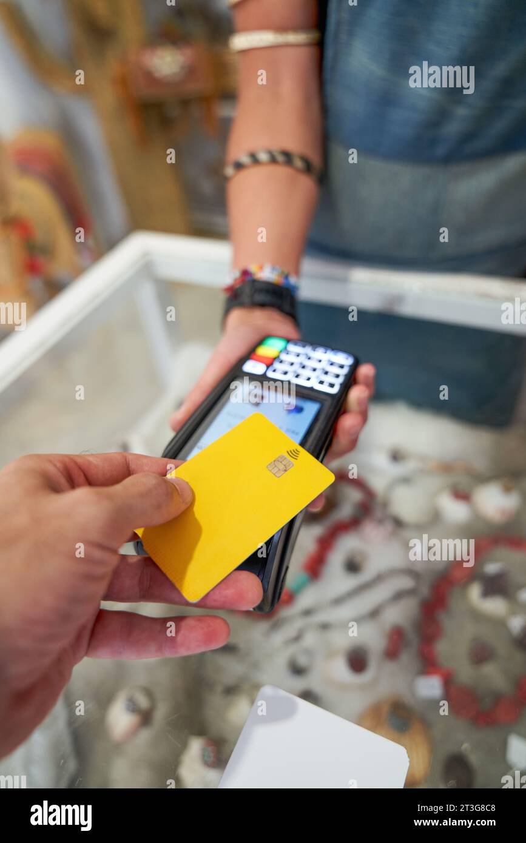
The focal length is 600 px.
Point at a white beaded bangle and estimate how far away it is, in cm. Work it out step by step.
Position in the image: (272, 39)
Edge pixels: (229, 41), (318, 36)
Apparent span = sqrt((318 - 229)^2 + (41 - 36)^2) = 89 px
Physical span: about 6.6 cm
Distance = focal length * physical span / apparent span = 600 * 6.6 / 89 = 44.5 cm
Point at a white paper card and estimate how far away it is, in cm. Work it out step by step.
Position in the image: (310, 749)
Edge pixels: (239, 739), (408, 763)
Apparent span = sqrt((408 - 239)^2 + (763 - 739)^2) = 171 px
Physical span: about 8.7 cm
Distance = focal length * physical span / apparent span = 600 * 8.7 / 171 = 30.5 cm
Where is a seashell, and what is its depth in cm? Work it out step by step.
Position in the image: (402, 734)
Edge pixels: (378, 702), (428, 771)
Apparent span = sqrt((428 - 378)^2 + (771 - 702)^2) = 85 px
Physical span: about 4.5 cm
Distance = focal length * physical span / apparent span = 600 * 4.5 / 85 = 31.8 cm
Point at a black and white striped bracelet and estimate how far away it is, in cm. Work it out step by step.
Position in the image: (275, 159)
Edge pixels: (227, 164), (321, 168)
Apparent span = sqrt((321 - 227)^2 + (168 - 164)^2) = 94 px
Physical span: about 7.1 cm
Distance = focal length * physical span / apparent span = 600 * 7.1 / 94 = 45.3 cm
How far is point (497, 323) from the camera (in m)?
0.45
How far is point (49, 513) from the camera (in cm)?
26.2
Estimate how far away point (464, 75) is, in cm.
38.4
